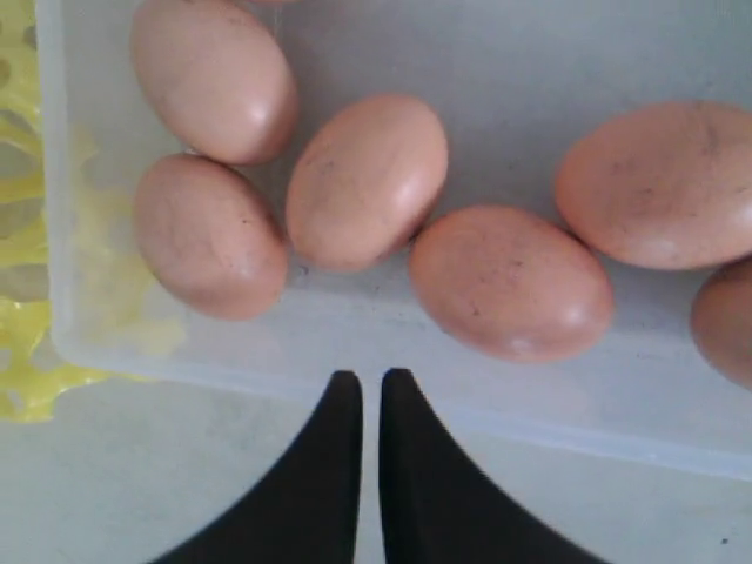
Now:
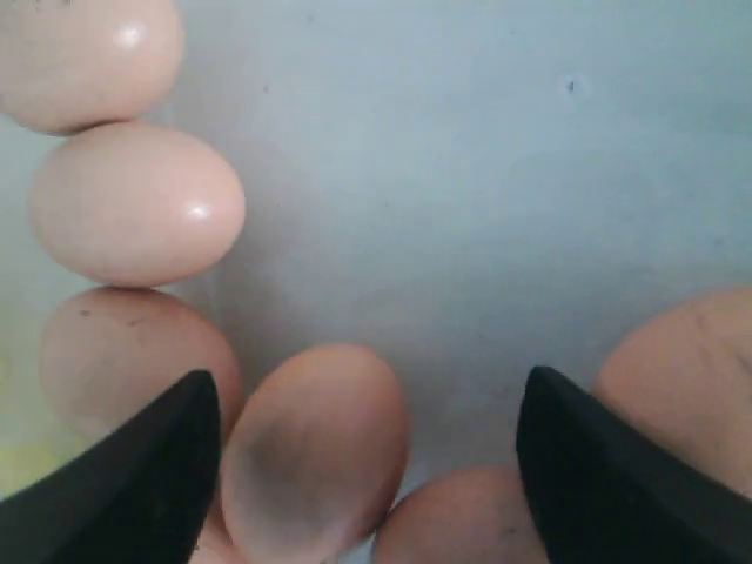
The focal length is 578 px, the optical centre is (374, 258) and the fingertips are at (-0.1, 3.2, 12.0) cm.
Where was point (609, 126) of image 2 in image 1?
out of view
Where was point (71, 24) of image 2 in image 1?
out of view
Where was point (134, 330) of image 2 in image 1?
[233, 29]
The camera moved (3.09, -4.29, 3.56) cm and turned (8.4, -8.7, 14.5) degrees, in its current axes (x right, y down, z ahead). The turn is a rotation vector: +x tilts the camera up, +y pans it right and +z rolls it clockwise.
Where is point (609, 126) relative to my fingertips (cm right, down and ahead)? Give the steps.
In image 1: out of view, so can't triangulate
Depth ≈ 13.6 cm
Right of the camera = (x - centre x) * depth / focal length = (609 - 374) * 13.6 / 578 = 5.5 cm
Down from the camera = (y - centre y) * depth / focal length = (126 - 258) * 13.6 / 578 = -3.1 cm
From the fingertips = (right, down, depth) - fingertips = (5.5, -3.1, 13.6) - (-0.1, 3.2, 12.0) = (5.6, -6.3, 1.6) cm
If I closed now, would that point be between the fingertips? no
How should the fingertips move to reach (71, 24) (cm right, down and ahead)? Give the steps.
In image 1: out of view, so can't triangulate
Depth ≈ 13.5 cm
Right of the camera = (x - centre x) * depth / focal length = (71 - 374) * 13.5 / 578 = -7.1 cm
Down from the camera = (y - centre y) * depth / focal length = (24 - 258) * 13.5 / 578 = -5.5 cm
From the fingertips = (right, down, depth) - fingertips = (-7.1, -5.5, 13.5) - (-0.1, 3.2, 12.0) = (-7.0, -8.7, 1.5) cm
If I closed now, would that point be between the fingertips? no
